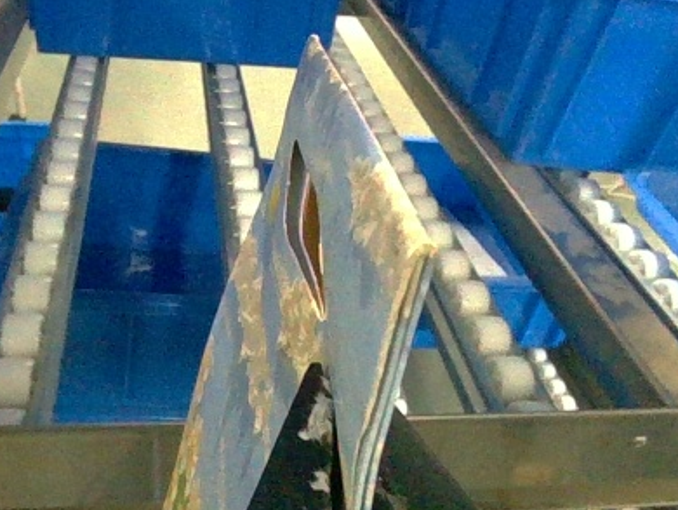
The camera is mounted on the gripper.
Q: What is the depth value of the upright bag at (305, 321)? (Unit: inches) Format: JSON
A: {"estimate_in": 4.4}
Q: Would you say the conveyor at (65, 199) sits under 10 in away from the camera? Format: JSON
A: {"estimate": false}
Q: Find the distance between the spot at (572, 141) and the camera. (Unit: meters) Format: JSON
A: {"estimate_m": 0.631}
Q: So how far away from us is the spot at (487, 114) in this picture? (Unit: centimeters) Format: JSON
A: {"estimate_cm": 67.2}
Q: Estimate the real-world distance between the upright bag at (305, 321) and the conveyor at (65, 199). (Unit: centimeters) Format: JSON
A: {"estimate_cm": 52.4}
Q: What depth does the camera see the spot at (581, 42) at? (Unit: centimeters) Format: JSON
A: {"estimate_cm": 56.6}
